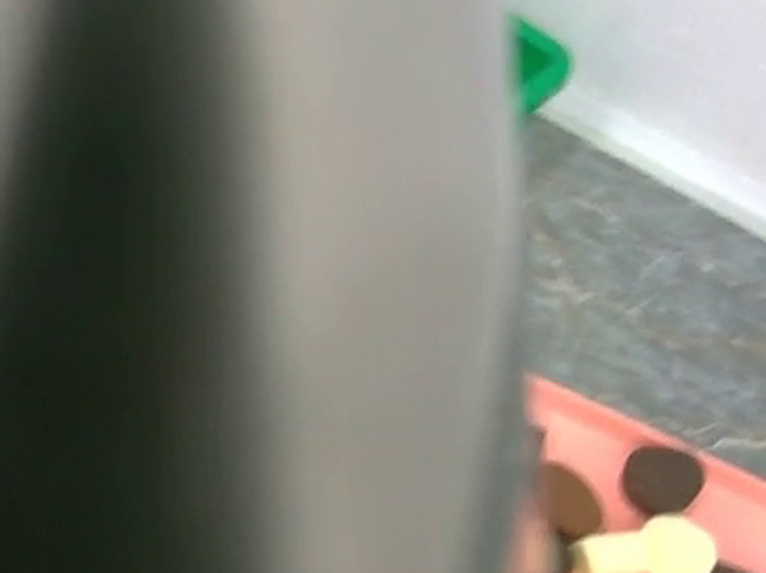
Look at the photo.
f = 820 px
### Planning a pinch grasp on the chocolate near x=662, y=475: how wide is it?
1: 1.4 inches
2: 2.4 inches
1

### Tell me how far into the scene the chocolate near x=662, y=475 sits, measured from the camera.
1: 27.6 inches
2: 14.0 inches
2

